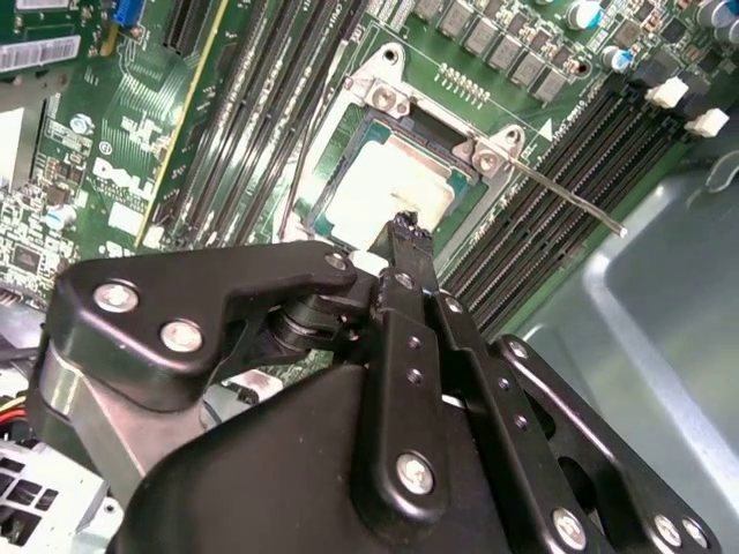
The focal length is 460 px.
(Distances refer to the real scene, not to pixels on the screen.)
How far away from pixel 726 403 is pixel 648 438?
0.024 metres

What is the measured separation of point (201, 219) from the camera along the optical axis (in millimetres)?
196

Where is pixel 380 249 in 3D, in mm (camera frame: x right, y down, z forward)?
(4, -9, 161)

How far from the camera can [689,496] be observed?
124 mm

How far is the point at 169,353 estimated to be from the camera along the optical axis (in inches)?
2.56

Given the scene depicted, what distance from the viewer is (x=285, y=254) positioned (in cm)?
10.5

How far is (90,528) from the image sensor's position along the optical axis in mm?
186

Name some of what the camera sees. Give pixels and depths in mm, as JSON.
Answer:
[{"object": "thin locking lever", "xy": [576, 200], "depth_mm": 183}]

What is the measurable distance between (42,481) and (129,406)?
0.748 feet

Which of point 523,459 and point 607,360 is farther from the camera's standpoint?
point 607,360

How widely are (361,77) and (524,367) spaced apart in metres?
0.117

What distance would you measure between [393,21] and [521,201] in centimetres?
8.4

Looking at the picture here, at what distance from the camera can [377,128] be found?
0.174 m

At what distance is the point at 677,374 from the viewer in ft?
0.480

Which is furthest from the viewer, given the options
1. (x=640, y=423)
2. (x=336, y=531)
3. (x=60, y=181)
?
(x=60, y=181)

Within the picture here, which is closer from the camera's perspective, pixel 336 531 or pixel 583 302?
pixel 336 531

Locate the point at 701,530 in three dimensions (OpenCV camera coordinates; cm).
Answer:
(6.3, 4.9, 8.6)

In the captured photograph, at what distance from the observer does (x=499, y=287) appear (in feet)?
0.693
